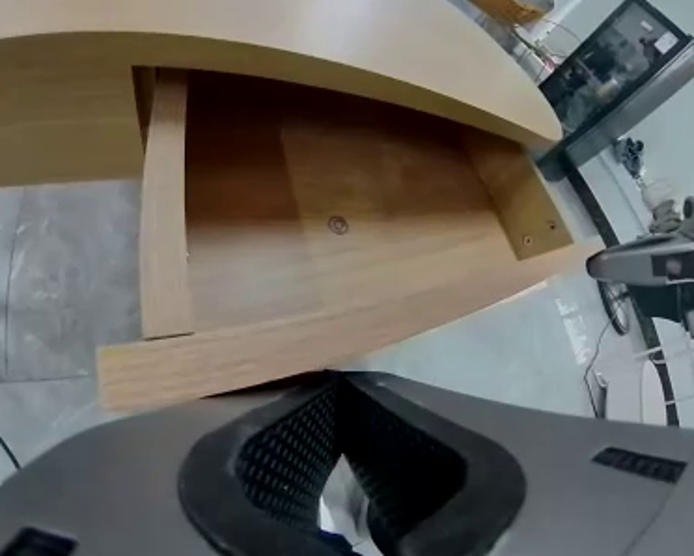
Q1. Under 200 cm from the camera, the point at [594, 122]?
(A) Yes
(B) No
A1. A

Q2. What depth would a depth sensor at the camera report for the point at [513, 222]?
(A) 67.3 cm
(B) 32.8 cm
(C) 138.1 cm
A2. B

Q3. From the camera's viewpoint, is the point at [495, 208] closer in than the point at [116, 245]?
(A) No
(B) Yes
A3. B

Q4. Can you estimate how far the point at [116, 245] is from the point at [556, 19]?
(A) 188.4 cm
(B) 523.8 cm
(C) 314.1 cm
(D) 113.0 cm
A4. C

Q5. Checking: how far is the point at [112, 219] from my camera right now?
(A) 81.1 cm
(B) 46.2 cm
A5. B

